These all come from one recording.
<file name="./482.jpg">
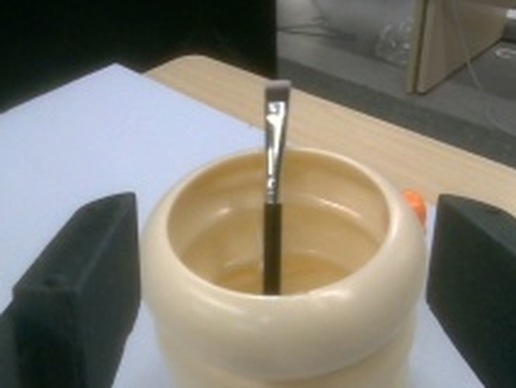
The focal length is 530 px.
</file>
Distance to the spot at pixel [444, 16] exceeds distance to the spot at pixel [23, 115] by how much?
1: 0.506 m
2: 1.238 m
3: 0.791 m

2: 1.238 m

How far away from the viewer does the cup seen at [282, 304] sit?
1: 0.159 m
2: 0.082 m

1: 0.159 m

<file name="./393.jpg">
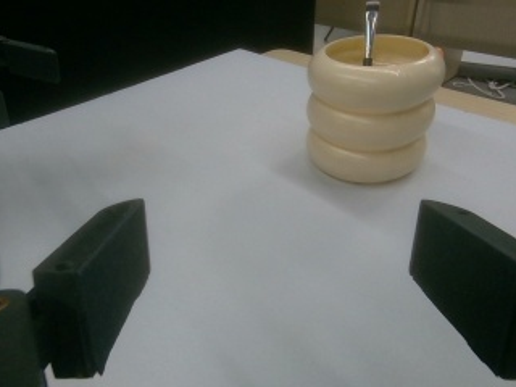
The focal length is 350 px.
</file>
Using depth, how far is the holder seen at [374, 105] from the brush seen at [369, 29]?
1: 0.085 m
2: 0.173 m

1: 0.085 m

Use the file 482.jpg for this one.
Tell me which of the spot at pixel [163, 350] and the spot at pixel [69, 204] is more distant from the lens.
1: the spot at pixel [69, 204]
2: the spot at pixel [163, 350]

1: the spot at pixel [69, 204]

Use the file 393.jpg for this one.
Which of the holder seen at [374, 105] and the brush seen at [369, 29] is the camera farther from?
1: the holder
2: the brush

2: the brush

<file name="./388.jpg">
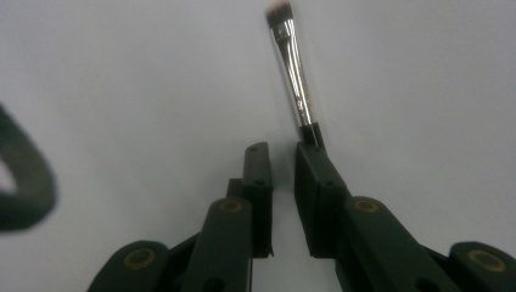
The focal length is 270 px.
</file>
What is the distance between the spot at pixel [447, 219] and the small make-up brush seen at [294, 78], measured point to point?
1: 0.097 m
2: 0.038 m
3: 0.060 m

1: 0.097 m

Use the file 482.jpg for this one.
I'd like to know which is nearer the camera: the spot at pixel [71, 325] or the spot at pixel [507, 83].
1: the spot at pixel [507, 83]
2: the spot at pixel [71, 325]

2: the spot at pixel [71, 325]

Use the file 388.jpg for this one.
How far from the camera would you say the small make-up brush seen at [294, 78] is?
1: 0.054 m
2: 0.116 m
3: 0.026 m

2: 0.116 m

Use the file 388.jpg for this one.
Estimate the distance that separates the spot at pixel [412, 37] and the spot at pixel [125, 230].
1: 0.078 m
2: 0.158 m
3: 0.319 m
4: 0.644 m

2: 0.158 m

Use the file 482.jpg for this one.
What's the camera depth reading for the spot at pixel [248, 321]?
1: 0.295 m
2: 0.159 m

2: 0.159 m

